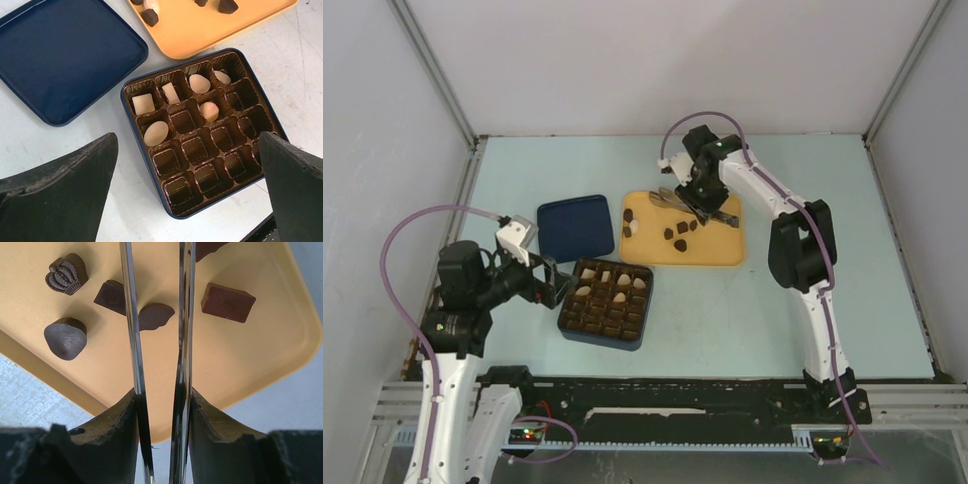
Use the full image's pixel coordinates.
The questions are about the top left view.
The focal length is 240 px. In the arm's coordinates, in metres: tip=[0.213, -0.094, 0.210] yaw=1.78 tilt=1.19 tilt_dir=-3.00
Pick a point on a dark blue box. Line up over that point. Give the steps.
Dark blue box: pixel (134, 124)
Going straight down, the gripper lands at: (165, 162)
Offset right in the picture ≈ -0.043 m
Offset up in the picture ≈ 0.043 m
Picture right, in the arm's axes = (cos(yaw), sin(yaw)) = (cos(1.78), sin(1.78)) = (-0.208, 0.978)
Picture up, in the arm's axes = (-sin(yaw), cos(yaw)) = (-0.978, -0.208)
Move = offset right * picture right + offset up * picture up = -0.043 * (-0.208, 0.978) + 0.043 * (-0.978, -0.208) = (-0.033, -0.051) m
Target = tip + move = (0.213, -0.094) + (-0.033, -0.051) = (0.180, -0.145) m
Length of the move = sqrt((-0.033)^2 + (-0.051)^2) = 0.061 m
Lined up before the move (within 0.02 m)? 0.061 >= 0.02, so no
